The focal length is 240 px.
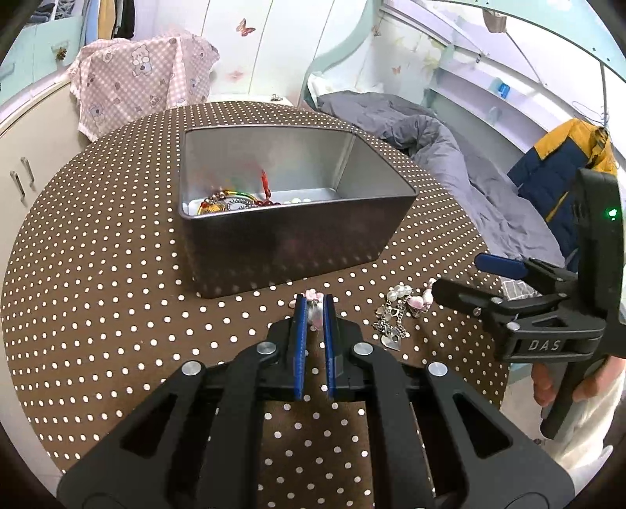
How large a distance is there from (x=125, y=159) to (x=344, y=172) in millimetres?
245

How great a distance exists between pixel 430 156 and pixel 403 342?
0.927 metres

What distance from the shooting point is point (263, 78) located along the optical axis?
4.399 ft

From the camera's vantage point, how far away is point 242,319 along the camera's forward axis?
5.24 inches

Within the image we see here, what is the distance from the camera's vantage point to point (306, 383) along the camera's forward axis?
4.59 inches

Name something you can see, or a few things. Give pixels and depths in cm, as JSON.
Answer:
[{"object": "small pink charm", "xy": [314, 309], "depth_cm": 13.5}, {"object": "grey tin", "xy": [274, 243], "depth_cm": 12.2}]

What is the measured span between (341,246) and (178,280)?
0.107 metres

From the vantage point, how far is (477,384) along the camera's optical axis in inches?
5.19

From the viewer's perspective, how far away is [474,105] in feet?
4.346

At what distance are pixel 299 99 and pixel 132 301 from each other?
1.786 m

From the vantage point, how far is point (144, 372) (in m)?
0.092

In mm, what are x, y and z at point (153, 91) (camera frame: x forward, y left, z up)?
(623, 600, 564)

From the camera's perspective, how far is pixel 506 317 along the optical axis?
0.091 meters

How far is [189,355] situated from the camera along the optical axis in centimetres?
10.9

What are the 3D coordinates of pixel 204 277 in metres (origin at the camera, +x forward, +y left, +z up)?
(0.119, 0.059, -0.019)

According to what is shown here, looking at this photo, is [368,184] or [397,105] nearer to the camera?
[368,184]

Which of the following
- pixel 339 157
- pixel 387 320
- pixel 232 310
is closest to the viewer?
pixel 232 310

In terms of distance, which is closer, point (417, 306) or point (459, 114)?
point (417, 306)
